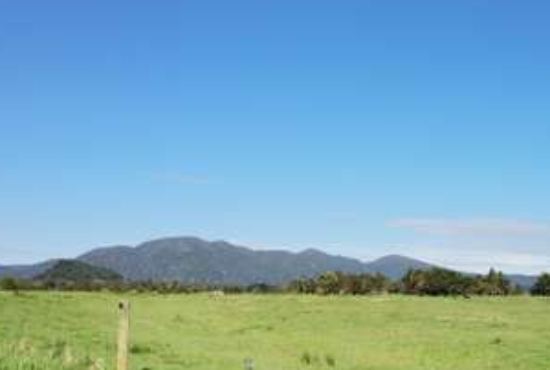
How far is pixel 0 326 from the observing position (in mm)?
28050

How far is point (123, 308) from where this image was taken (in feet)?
53.8

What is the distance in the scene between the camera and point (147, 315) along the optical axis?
50.1 m

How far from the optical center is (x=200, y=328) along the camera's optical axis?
40.0m

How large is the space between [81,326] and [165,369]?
1564 cm

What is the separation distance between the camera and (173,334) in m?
35.3

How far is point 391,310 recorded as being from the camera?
56600 millimetres

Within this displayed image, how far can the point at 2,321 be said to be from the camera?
103 ft

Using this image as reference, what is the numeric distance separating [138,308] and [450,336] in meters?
33.7

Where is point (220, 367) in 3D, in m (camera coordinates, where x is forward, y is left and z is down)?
(20.86, 1.71, 5.96)

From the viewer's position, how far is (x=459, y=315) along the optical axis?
5038cm

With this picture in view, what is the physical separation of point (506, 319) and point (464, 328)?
32.3 feet

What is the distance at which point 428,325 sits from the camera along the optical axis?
41.6 metres

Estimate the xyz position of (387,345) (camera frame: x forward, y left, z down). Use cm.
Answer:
(3000, -544, 780)

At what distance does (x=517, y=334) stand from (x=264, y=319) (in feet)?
66.1

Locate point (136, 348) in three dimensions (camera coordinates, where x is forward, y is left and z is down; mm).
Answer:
(24359, 5005, 6147)
